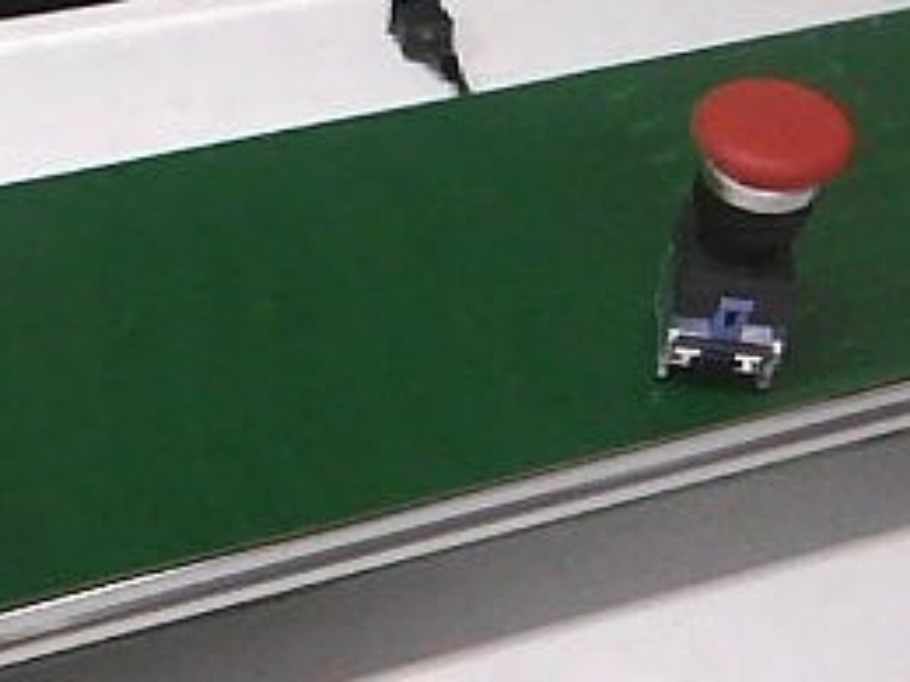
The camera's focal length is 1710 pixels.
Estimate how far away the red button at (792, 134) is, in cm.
40.4
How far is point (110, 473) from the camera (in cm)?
42.5
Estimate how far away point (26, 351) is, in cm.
45.2
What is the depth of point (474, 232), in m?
0.49
